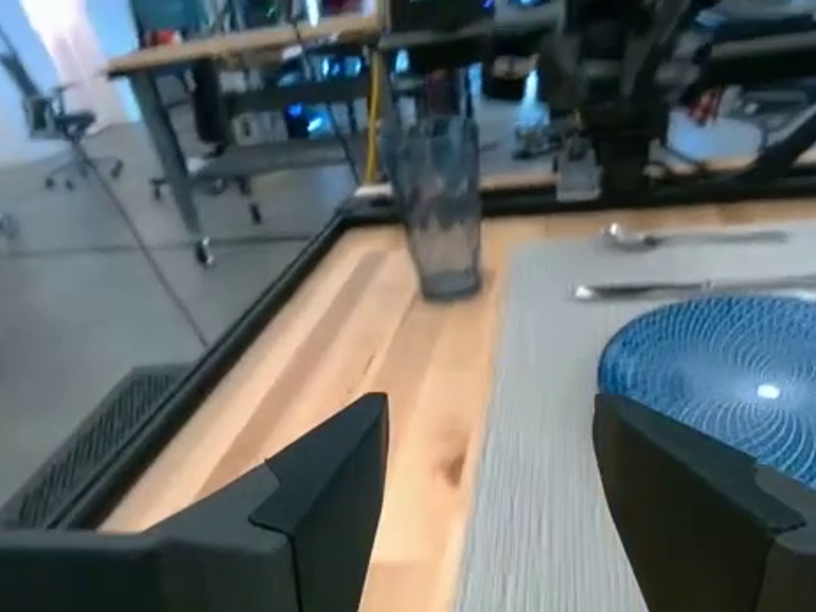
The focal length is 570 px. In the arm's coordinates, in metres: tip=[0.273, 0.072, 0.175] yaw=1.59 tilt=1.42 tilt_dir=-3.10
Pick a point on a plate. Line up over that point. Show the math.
Plate: at (815, 386)
Spot straight below the gripper: below the image
Error right in the image ~ 0.203 m
Error up in the image ~ 0.214 m
Image right, in the arm's axes = (cos(yaw), sin(yaw)) = (cos(1.59), sin(1.59)) = (-0.019, 1.000)
Image up, in the arm's axes = (-sin(yaw), cos(yaw)) = (-1.000, -0.019)
Move = error right * image right + error up * image up = 0.203 * (-0.019, 1.000) + 0.214 * (-1.000, -0.019) = (-0.218, 0.199) m
New position = tip + move = (0.273, 0.072) + (-0.218, 0.199) = (0.055, 0.271) m
Length of the move = sqrt((-0.218)**2 + 0.199**2) = 0.295 m
Lined up before the move (within 0.02 m)? 0.295 >= 0.02, so no
